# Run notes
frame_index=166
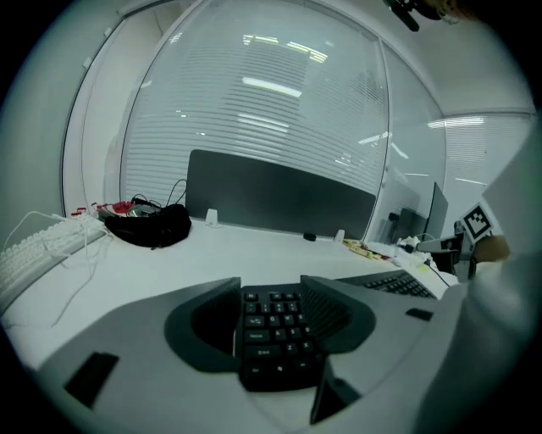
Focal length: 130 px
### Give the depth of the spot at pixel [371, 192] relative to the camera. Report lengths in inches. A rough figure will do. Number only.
21

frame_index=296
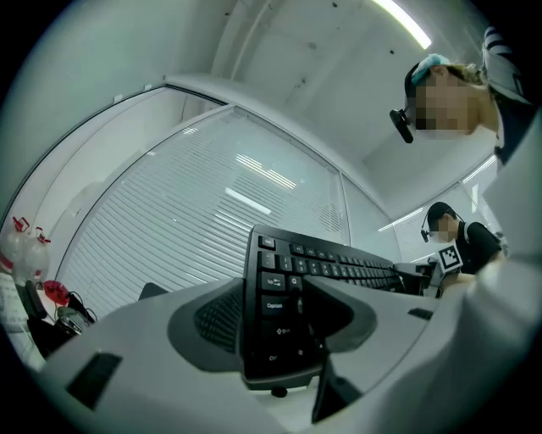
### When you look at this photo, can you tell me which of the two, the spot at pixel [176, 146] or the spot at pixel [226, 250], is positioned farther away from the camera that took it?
spot at pixel [176, 146]

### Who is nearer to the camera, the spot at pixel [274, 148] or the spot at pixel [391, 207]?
spot at pixel [274, 148]

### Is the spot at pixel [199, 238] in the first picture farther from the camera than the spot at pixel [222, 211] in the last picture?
No

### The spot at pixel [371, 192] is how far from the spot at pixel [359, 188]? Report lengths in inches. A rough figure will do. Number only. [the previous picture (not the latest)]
4

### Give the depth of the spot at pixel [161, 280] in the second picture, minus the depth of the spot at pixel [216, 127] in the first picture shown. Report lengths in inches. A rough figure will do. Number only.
-4

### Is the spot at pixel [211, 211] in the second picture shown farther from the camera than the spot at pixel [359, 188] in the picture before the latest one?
No

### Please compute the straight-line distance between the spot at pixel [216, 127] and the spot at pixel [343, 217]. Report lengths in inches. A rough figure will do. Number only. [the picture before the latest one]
24

